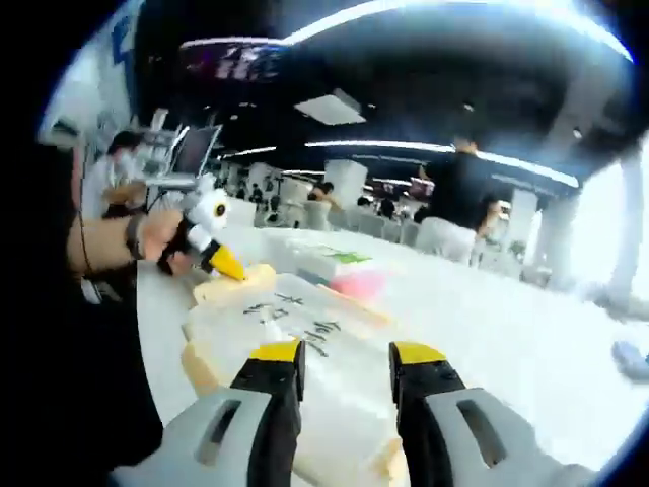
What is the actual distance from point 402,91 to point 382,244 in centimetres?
279.2

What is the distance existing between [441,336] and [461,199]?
1.227 m

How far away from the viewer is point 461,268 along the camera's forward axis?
2.383 ft

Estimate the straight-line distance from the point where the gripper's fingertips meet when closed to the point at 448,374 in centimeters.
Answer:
6.8

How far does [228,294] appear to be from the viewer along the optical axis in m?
0.227

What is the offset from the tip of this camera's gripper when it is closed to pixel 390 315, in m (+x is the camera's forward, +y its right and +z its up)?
(0.187, 0.060, -0.051)

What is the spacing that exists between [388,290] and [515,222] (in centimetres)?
410.1

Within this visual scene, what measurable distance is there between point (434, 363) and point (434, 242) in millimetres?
1397

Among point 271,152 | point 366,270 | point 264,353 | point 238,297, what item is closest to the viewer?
point 264,353

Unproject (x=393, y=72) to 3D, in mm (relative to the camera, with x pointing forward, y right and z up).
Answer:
(2129, 657, 2340)

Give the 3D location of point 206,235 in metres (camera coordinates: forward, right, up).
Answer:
(0.245, -0.187, 0.014)

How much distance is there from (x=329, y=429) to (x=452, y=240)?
4.549 ft

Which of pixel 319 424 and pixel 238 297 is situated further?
pixel 238 297

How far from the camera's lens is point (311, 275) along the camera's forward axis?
13.86 inches

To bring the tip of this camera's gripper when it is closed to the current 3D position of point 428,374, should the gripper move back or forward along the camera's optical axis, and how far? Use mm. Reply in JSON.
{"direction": "back", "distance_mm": 59}

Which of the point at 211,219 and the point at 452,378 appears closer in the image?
the point at 452,378

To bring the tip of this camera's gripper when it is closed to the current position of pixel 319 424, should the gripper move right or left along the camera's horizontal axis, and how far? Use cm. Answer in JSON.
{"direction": "left", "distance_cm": 3.0}

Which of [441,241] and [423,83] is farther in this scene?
[423,83]

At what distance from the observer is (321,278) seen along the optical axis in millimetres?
334

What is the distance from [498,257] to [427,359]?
3212 mm

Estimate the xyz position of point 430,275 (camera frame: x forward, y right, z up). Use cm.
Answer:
(57.3, 24.3, -8.4)

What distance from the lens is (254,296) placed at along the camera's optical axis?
23.5 cm

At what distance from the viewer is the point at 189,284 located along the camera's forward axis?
290mm

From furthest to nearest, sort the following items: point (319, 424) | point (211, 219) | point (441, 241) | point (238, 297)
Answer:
point (441, 241) → point (211, 219) → point (238, 297) → point (319, 424)

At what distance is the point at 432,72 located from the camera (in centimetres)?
191.6

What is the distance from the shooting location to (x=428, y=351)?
87 mm

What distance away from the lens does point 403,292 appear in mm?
418
